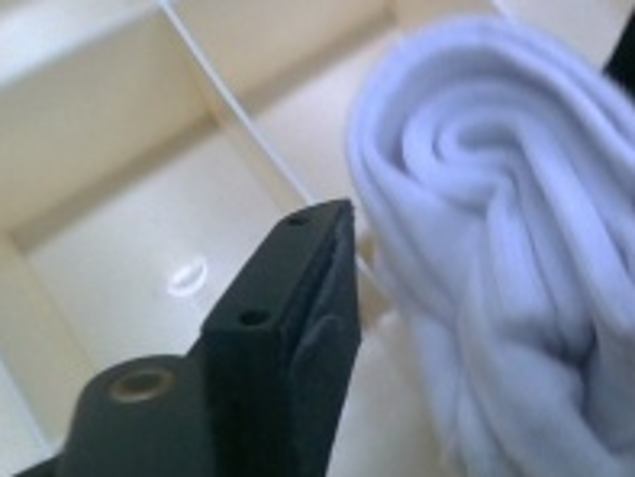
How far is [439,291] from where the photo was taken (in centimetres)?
11.1

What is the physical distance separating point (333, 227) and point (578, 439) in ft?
0.159

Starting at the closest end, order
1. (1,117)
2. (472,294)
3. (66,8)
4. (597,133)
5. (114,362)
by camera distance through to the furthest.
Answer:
(597,133)
(472,294)
(1,117)
(114,362)
(66,8)

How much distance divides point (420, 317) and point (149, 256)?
90mm

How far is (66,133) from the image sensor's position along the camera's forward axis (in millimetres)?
164

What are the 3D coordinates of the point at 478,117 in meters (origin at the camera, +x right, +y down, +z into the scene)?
(0.022, -0.016, 0.092)

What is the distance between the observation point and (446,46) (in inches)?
3.57

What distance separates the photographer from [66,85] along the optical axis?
151mm

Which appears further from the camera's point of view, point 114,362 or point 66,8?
point 66,8

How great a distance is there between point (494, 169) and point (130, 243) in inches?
4.42

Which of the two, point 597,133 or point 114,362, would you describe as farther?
point 114,362

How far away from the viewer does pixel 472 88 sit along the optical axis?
0.303ft

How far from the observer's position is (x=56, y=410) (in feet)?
0.447

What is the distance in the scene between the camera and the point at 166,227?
0.182 metres

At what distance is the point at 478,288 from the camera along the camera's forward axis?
104 mm

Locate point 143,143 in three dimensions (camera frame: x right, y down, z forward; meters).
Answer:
(-0.041, -0.024, 0.184)

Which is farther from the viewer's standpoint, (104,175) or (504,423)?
(104,175)

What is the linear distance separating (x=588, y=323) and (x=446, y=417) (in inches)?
0.99

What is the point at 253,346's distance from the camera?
0.234 ft

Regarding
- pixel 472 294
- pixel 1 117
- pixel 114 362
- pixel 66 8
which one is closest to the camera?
pixel 472 294

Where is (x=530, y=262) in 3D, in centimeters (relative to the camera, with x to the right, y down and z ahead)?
(2.8, 0.3, 9.0)

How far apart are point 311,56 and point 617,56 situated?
0.087 meters
